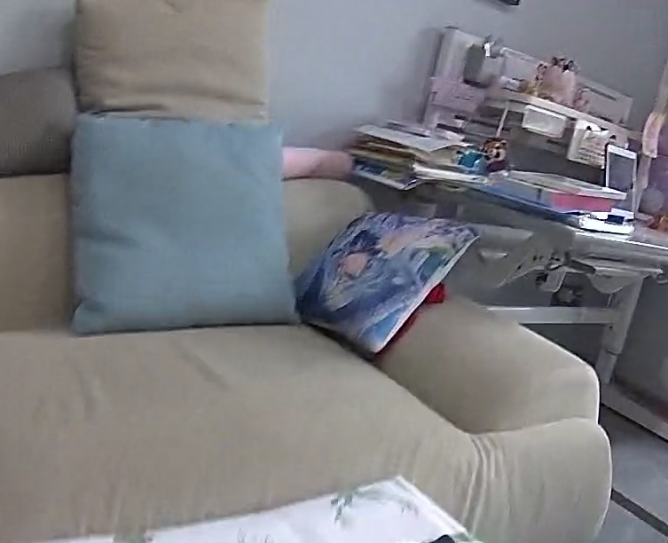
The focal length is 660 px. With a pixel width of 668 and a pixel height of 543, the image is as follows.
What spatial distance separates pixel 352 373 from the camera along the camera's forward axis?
1.094 meters

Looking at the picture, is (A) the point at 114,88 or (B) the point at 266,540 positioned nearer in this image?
(B) the point at 266,540

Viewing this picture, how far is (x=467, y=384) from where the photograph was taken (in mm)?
1068

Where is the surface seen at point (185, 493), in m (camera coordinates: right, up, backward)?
(-0.174, -0.243, -0.710)

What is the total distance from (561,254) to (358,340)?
482 mm

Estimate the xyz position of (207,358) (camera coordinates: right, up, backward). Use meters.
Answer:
(-0.200, -0.131, -1.025)

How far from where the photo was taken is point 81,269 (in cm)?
110.3

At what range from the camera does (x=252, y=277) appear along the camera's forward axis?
48.50 inches

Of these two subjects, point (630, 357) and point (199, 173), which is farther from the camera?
point (630, 357)

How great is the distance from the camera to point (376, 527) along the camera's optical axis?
68.9 centimetres

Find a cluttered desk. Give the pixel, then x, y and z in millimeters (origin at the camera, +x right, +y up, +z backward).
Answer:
[587, 201], at (484, 148, -1225)

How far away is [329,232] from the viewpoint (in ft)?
4.830

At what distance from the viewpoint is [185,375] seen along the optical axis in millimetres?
958

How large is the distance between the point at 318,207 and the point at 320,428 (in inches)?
27.39

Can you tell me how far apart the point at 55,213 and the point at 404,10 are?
1011 millimetres

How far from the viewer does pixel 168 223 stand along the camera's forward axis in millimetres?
1175

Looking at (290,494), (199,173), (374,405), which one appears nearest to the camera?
(290,494)

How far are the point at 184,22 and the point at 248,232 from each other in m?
0.494
